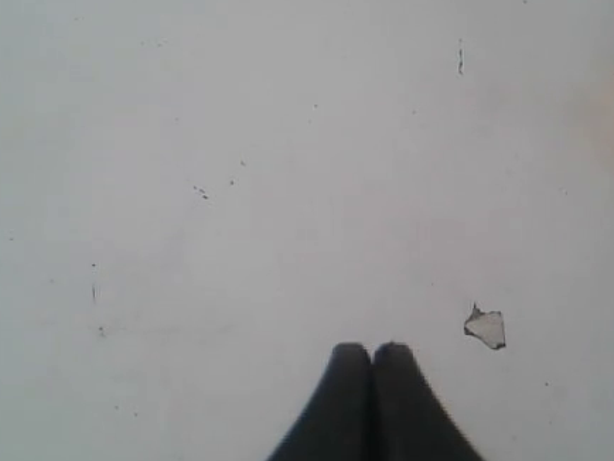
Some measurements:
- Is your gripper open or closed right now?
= It looks closed, with the two dark fingertips together.
- Estimate the camera's range to the paper scrap at [484, 325]. (in millimetres) Leave out the unit.
= 307
- what depth is pixel [43, 361] at
(in millimetres) Leave out the unit.
= 237
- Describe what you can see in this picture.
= Two dark gripper fingers reach in from the bottom edge over a pale surface with dark specks, and a small, irregular pale patch with dark edges is to the right of the fingertips.
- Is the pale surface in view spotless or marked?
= It is marked with scattered dark specks and small scratches.
